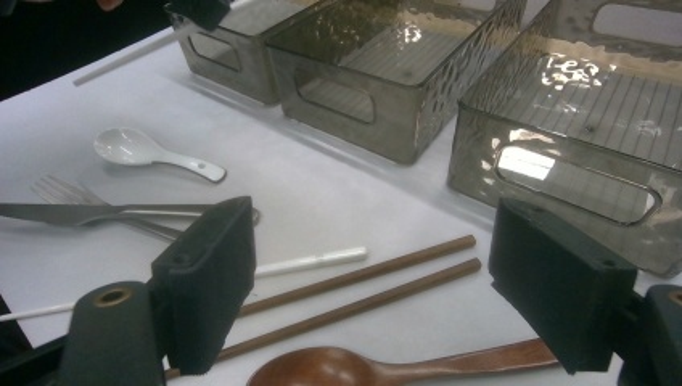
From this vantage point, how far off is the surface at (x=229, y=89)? 0.403 m
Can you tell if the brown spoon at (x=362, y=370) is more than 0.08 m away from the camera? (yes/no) yes
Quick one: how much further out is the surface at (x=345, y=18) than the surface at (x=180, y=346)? 0.325 m
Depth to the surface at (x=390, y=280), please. 0.228 m
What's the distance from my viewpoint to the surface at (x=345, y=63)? 0.413 m
